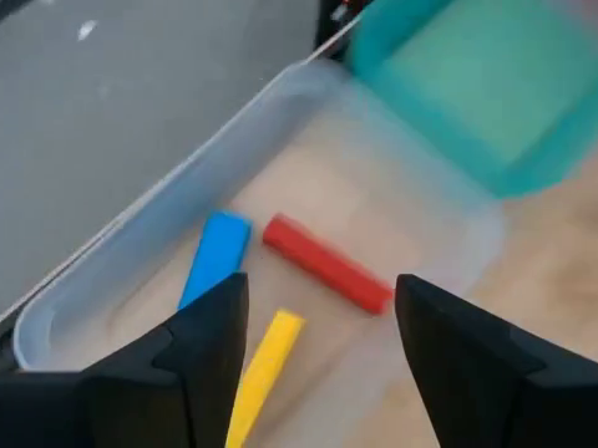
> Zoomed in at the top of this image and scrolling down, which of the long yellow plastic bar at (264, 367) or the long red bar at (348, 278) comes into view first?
the long red bar
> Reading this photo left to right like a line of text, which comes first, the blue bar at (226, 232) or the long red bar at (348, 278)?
the blue bar
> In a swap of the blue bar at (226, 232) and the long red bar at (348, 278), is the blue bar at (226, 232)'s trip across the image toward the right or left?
right
